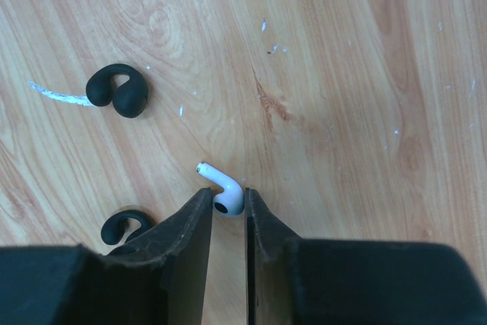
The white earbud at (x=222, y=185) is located 0.006 metres from the end effector's fingertips.
